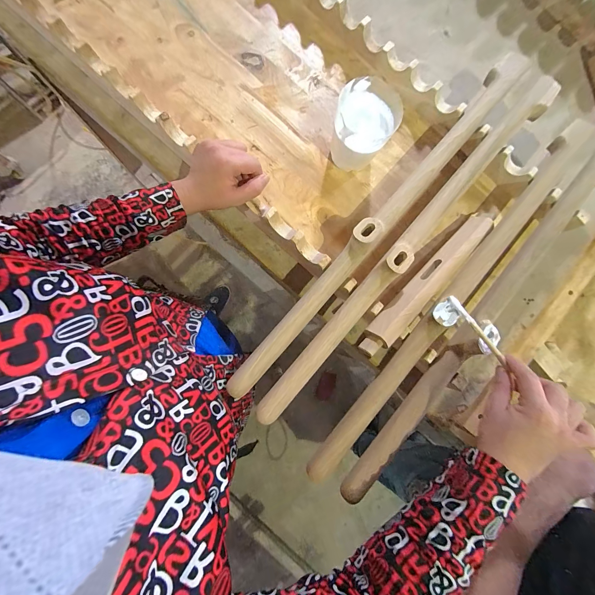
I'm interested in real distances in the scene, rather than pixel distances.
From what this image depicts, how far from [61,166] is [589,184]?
6.015 feet

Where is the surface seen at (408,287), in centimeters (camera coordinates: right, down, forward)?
(15.9, -1.4, 40.1)

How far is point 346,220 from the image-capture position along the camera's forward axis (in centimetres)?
45.4

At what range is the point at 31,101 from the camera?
1.30 m

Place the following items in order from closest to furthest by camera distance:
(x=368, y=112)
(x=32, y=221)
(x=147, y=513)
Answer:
(x=147, y=513), (x=32, y=221), (x=368, y=112)

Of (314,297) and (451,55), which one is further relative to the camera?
(451,55)

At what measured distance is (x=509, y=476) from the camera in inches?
10.92

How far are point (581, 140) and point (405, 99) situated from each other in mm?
285

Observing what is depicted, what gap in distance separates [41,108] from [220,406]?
1.81 metres

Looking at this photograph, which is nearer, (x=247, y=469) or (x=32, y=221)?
(x=32, y=221)

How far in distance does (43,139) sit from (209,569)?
5.925 ft

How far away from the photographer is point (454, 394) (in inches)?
17.82

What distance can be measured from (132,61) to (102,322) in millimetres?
465

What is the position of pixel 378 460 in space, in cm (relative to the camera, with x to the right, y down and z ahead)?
(10.4, 20.8, 35.6)

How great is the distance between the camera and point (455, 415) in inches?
17.80

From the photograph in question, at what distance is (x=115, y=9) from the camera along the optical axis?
0.45 metres

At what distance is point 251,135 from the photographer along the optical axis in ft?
1.49

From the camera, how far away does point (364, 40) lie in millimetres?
457

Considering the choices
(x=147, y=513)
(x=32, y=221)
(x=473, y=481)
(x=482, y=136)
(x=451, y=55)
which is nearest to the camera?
(x=147, y=513)

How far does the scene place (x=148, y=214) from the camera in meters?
0.36

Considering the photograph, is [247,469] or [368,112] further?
[247,469]

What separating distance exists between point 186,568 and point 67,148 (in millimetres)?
1736

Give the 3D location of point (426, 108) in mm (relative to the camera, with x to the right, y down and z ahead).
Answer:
(217, -316, 469)
